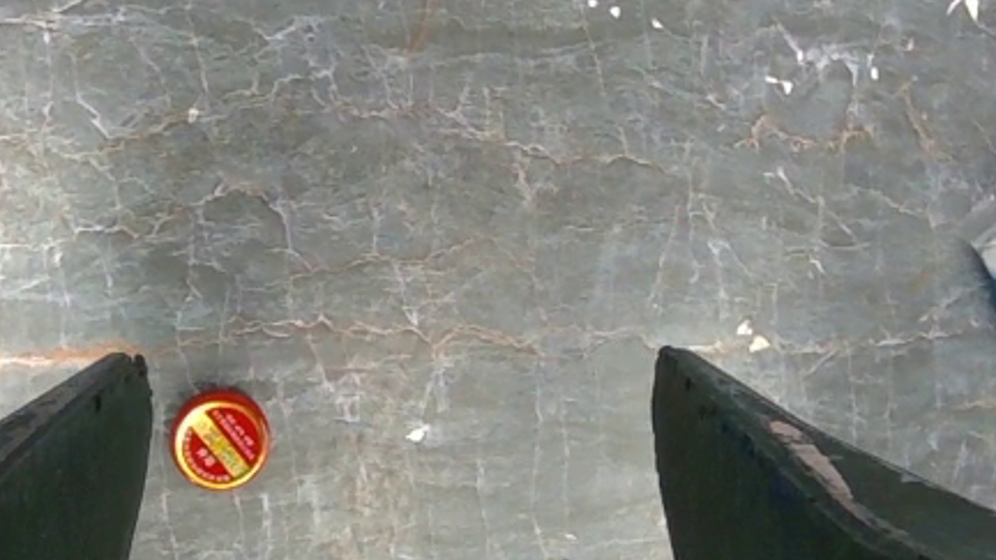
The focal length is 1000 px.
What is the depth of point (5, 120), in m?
0.25
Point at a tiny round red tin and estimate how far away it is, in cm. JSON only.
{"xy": [220, 439], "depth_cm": 25.8}
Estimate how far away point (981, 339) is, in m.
0.33
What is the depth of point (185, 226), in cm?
25.9
